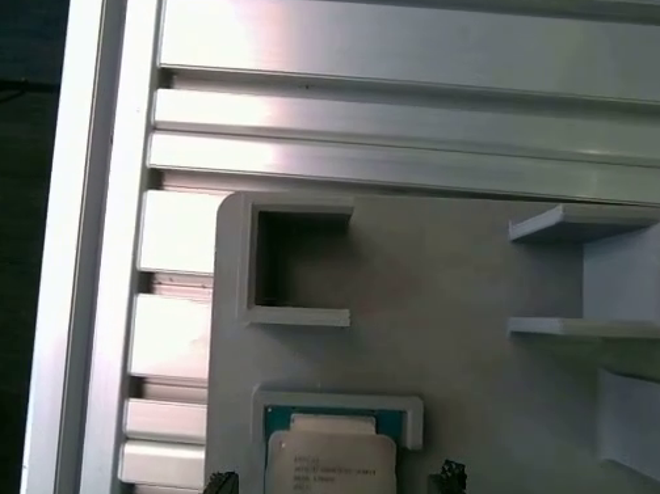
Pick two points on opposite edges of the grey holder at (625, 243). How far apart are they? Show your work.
Physical span ≈ 3.8 cm
Edges: (590, 335), (592, 206)
Span in pixels = √((592 - 590)² + (335 - 206)²) = 129 px
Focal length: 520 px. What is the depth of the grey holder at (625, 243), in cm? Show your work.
Depth = focal length · physical span / span in pixels = 520 · 3.8 / 129 = 15.3 cm
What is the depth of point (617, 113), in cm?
19.8
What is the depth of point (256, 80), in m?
0.20
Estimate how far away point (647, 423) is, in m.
0.16
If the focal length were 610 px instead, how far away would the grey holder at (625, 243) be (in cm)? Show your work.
Depth = focal length · physical span / span in pixels = 610 · 3.8 / 129 = 18.0 cm
